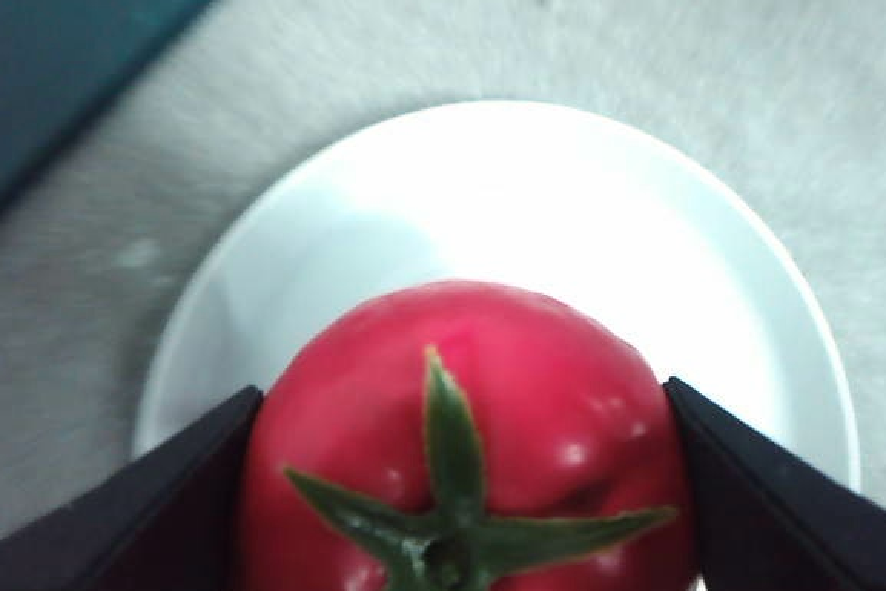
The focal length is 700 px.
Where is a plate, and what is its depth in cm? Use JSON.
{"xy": [558, 201], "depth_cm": 21.1}
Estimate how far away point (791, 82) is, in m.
0.240
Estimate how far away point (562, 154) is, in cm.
20.9
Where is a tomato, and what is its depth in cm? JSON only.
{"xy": [456, 410], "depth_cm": 9.9}
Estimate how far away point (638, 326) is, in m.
0.208
